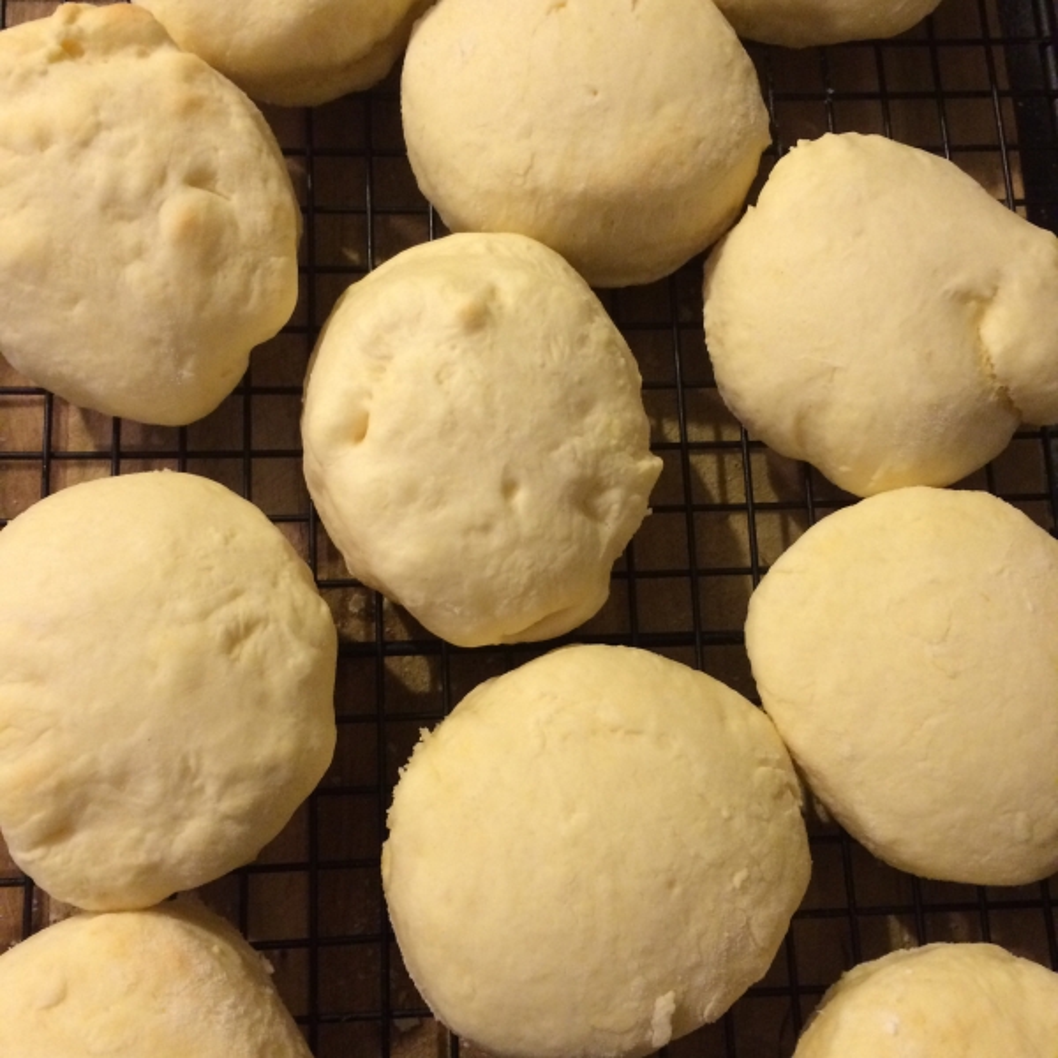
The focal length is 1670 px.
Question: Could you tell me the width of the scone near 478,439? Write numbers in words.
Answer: Sixty-one millimetres.

